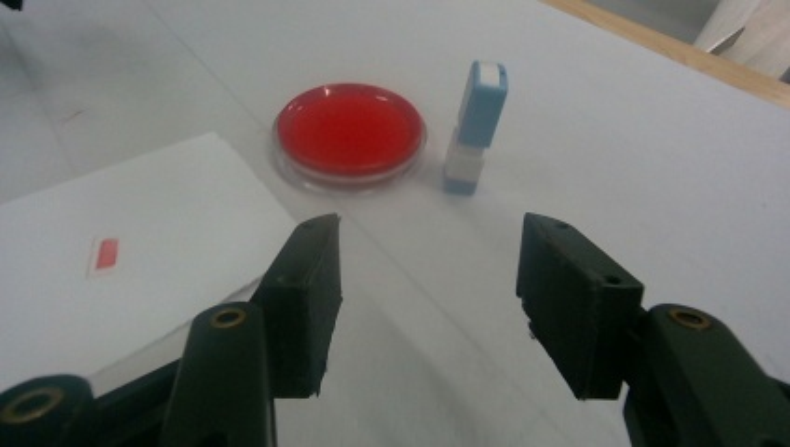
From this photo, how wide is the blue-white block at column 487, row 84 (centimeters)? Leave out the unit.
1.6
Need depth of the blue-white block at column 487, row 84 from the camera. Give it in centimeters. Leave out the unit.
16.1
